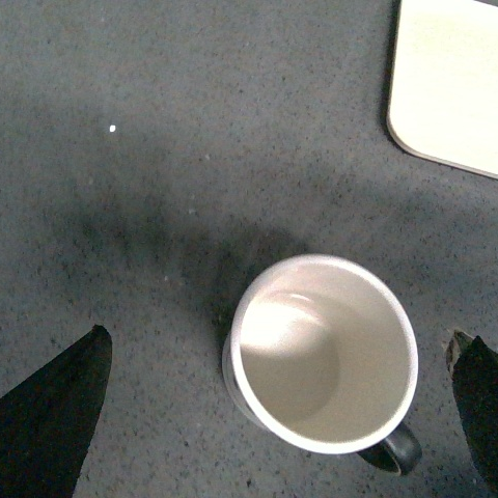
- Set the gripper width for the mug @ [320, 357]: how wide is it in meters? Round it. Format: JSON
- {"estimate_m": 0.09}
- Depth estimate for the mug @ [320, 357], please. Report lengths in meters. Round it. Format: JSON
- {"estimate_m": 0.27}
